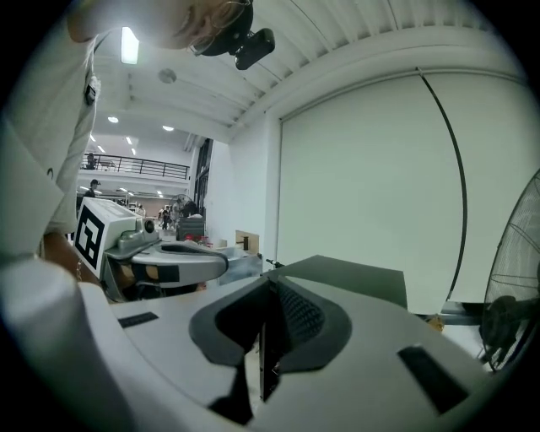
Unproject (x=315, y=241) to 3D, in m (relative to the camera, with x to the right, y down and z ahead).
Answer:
(0.406, 0.259, 1.145)

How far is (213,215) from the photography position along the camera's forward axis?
2.520 metres

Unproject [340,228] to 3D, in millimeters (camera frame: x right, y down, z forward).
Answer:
(566, 117, 974)

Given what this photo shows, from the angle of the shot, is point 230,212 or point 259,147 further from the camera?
point 230,212

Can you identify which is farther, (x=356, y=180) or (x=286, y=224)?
(x=286, y=224)

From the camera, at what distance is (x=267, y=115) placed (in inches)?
53.72

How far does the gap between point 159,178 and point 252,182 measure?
6.573 metres

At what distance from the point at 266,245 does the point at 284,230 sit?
27.0cm

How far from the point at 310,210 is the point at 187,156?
7304 millimetres

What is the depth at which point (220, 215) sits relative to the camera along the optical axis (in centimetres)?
225.4

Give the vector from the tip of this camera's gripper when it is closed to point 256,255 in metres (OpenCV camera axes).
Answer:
(-0.167, 0.406, 1.271)

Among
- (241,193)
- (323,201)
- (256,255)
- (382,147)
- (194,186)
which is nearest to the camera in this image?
(382,147)

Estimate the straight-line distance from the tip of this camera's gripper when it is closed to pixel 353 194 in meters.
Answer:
1.041

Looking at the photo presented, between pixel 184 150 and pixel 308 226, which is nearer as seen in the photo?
pixel 308 226

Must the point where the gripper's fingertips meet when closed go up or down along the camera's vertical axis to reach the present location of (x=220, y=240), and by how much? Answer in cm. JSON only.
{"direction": "down", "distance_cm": 42.1}

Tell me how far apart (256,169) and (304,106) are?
0.935m

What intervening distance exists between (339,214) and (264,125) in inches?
54.10

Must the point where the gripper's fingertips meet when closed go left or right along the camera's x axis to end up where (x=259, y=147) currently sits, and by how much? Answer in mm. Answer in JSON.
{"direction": "left", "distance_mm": 147}

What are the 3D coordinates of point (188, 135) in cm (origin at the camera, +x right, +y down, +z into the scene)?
(-382.0, -362.2, 471.1)

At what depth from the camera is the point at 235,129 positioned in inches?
73.83

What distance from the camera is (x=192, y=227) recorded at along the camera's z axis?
204.8cm

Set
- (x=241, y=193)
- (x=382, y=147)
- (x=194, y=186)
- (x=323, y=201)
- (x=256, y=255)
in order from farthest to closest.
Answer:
(x=194, y=186), (x=241, y=193), (x=256, y=255), (x=323, y=201), (x=382, y=147)

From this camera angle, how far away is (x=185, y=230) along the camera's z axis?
1.942 meters

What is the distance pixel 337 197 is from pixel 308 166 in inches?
17.25

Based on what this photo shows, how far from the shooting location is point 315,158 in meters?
1.134

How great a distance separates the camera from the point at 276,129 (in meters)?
1.426

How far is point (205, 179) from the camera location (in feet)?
13.764
